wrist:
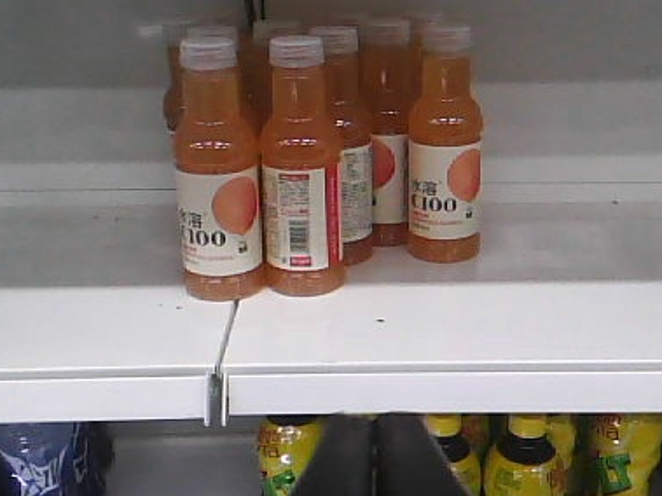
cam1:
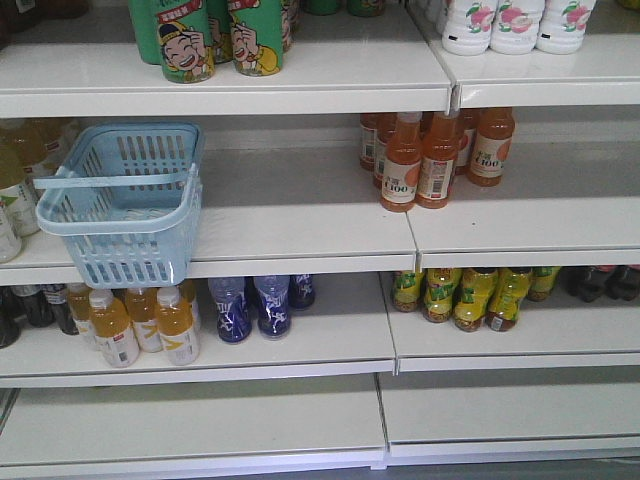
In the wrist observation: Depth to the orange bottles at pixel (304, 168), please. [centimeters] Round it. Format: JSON {"answer_cm": 65}
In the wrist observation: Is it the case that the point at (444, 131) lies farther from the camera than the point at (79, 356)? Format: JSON {"answer": true}
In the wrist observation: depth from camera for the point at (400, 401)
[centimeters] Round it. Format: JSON {"answer_cm": 58}
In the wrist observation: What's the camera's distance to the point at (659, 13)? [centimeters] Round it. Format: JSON {"answer_cm": 82}
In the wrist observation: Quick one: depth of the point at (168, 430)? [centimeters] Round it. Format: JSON {"answer_cm": 102}
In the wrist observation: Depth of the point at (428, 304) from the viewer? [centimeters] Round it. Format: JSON {"answer_cm": 67}
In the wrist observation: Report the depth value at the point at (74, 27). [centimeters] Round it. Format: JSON {"answer_cm": 84}
